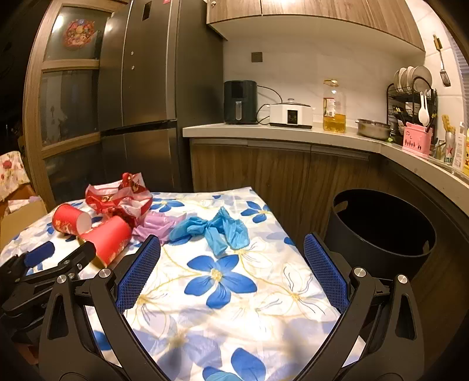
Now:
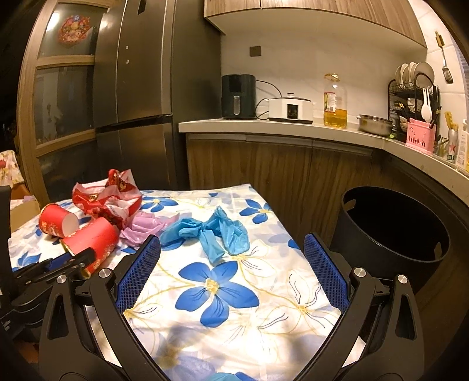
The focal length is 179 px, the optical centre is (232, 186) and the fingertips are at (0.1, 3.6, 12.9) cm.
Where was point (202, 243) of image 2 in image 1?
[208, 239]
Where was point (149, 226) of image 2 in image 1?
[160, 223]
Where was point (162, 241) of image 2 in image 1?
[171, 237]
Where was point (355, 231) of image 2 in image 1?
[345, 231]
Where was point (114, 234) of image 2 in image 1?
[127, 231]
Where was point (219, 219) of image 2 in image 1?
[222, 218]
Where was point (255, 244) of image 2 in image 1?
[254, 240]
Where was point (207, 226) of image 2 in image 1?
[211, 224]
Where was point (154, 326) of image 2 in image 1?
[165, 309]
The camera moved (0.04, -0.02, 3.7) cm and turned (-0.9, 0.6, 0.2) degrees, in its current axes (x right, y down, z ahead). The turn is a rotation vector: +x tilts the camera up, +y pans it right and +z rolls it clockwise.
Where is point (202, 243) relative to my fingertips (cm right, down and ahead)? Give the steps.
Match in image 1: (208, 239)
Lens distortion: small
With the camera's turn undone = (208, 239) rotated by (0.9, -0.6, -0.2) degrees = (206, 236)
Disparity in y = 236 - 243 = -7 px, too small to triangulate
Depth by eye ~ 25.7 cm
Right of the camera ~ -4.4 cm
Down from the camera ~ 8.6 cm
Offset = (right, down, depth) - fingertips = (-4.4, 8.6, 25.7) - (0.1, 3.6, 12.9) = (-4.5, 5.0, 12.8) cm
Is that point where the fingertips would close? no
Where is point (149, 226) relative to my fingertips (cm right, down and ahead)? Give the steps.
Match in image 1: (160, 223)
Lens distortion: small
With the camera's turn undone = (160, 223) rotated by (0.9, -0.6, -0.2) degrees = (158, 220)
Disparity in x = 158 - 149 = 9 px, too small to triangulate
Depth by eye ~ 24.0 cm
Right of the camera ~ -12.3 cm
Down from the camera ~ 5.9 cm
Offset = (right, down, depth) - fingertips = (-12.3, 5.9, 24.0) - (0.1, 3.6, 12.9) = (-12.4, 2.3, 11.1) cm
Is that point where the fingertips would close? no
